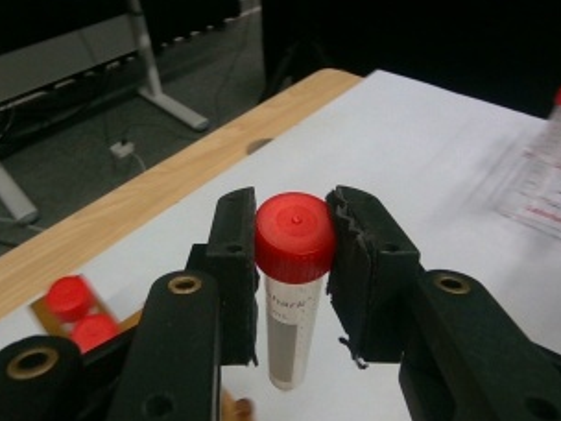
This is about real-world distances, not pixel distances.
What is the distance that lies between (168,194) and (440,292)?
426 millimetres

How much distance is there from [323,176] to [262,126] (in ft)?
0.518

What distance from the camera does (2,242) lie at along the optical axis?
4.026 feet

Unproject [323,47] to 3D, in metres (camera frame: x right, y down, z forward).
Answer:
(0.164, -0.629, 1.552)

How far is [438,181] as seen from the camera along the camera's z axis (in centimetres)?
44.1

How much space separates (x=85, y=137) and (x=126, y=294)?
4.968 feet

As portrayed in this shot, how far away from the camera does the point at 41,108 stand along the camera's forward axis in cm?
179.5

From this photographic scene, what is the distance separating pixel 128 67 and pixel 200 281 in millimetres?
2337

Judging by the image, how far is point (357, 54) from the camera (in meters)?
1.446

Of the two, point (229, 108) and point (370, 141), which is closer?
point (370, 141)

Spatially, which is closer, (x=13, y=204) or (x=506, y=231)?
(x=506, y=231)

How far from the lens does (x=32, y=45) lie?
139.3 centimetres

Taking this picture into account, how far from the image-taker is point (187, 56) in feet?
7.238

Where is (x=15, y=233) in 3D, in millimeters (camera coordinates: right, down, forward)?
(-866, 76, 1252)

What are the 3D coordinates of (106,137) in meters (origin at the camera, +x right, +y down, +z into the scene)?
(-0.730, -0.304, 1.629)

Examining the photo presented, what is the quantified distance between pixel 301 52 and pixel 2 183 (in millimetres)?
1210

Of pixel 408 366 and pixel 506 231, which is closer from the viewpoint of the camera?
pixel 408 366

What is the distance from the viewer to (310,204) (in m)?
0.098

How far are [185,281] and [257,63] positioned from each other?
2159 millimetres

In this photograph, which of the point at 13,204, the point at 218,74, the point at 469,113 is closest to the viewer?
the point at 469,113

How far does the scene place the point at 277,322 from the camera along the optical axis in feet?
0.376

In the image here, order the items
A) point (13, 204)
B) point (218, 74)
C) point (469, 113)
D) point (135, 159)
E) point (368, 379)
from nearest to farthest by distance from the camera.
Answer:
point (368, 379) → point (469, 113) → point (13, 204) → point (135, 159) → point (218, 74)

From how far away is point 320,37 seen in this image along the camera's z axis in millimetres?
1535
